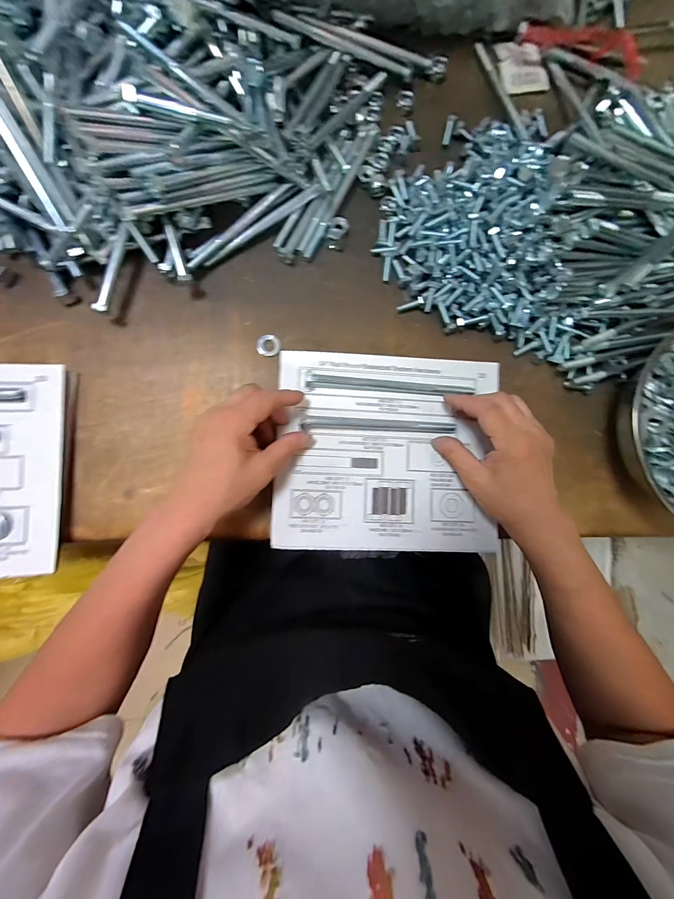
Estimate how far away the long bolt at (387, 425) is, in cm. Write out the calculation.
Edge pixels: (298, 423), (456, 427)
Actual span ~ 15.4 cm
Apparent span = sqrt((456 - 298)**2 + (427 - 423)**2) = 158 px
Focal length ~ 330 px
Depth = focal length * actual span / apparent span = 330 * 15.4 / 158 = 32.2 cm
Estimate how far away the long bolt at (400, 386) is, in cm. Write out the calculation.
Edge pixels: (305, 380), (474, 390)
Actual span ~ 16.7 cm
Apparent span = sqrt((474 - 305)**2 + (390 - 380)**2) = 169 px
Depth = focal length * actual span / apparent span = 330 * 16.7 / 169 = 32.6 cm
